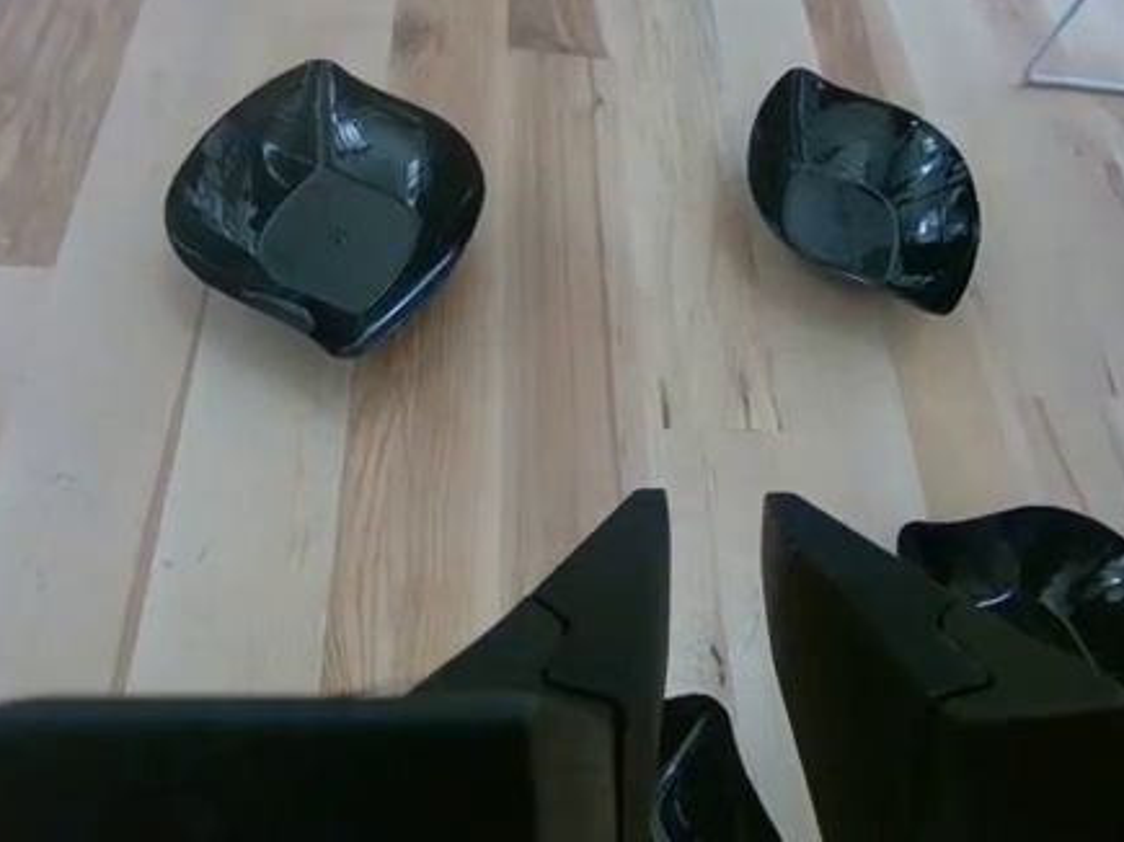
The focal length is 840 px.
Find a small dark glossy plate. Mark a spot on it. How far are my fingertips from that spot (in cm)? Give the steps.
Where the fingertips would meet: pixel (716, 524), depth ≈ 10.9 cm
Small dark glossy plate: pixel (329, 187), depth ≈ 26.3 cm
Forward = object depth - fingertip depth = 26.3 - 10.9 = 15.4 cm
Right of the fingertips ≈ -10.6 cm
Down from the fingertips ≈ -7.9 cm
Straight-line distance = √(forward² + right² + down²) = √(15.4² + (-10.6)² + (-7.9)²) = 20.3 cm
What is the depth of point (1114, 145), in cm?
37.3
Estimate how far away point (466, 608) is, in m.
0.222
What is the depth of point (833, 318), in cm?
29.4
